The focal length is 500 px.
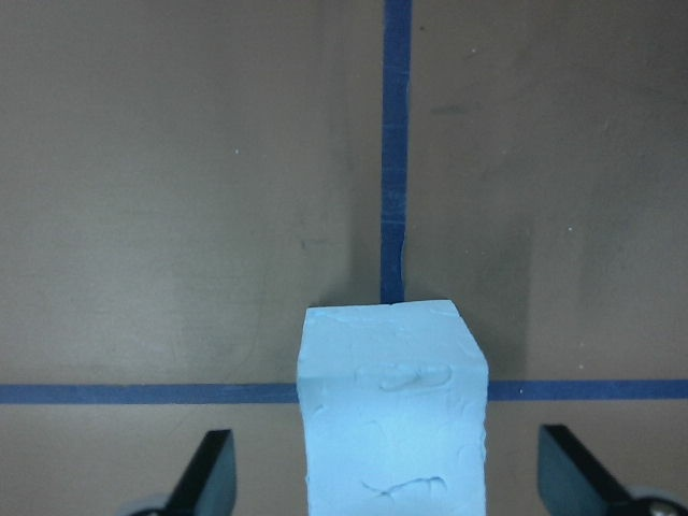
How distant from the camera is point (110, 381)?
220 millimetres

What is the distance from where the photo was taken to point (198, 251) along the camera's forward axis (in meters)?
0.204

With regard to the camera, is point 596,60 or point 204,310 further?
point 204,310

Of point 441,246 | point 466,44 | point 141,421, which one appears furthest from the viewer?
point 141,421

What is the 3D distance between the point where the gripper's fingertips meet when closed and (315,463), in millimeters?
24

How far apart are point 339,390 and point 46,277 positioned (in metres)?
0.137

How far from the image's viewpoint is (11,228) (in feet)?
0.661

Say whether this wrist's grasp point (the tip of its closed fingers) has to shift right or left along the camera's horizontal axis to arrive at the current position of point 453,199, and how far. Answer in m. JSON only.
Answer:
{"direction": "right", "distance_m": 0.030}

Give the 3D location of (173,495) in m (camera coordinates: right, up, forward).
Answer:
(-0.039, -0.053, 0.112)

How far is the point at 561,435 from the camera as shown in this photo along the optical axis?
0.443 ft

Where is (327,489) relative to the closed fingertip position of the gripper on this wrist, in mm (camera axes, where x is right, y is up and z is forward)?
(-18, -19, 4)

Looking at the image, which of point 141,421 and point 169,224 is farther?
point 141,421

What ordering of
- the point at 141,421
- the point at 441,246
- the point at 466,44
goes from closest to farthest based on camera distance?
the point at 466,44 < the point at 441,246 < the point at 141,421

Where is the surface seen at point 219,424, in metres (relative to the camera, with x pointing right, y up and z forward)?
(-0.057, -0.075, 0.226)

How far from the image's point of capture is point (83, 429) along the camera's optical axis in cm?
22.7

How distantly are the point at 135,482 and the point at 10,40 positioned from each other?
195 mm

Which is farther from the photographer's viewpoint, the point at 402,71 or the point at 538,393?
the point at 538,393

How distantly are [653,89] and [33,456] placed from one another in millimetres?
306

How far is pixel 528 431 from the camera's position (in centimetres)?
22.7

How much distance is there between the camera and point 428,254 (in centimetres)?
20.4

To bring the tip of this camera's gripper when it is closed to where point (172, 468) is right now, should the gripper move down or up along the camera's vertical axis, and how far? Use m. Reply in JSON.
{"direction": "down", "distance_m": 0.040}

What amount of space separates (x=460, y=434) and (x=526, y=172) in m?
0.102

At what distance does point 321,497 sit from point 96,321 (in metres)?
0.121

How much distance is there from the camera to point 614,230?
7.92 inches

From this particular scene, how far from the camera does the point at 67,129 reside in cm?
19.1

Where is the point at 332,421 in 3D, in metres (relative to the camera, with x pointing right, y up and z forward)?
(-0.004, -0.052, 0.158)
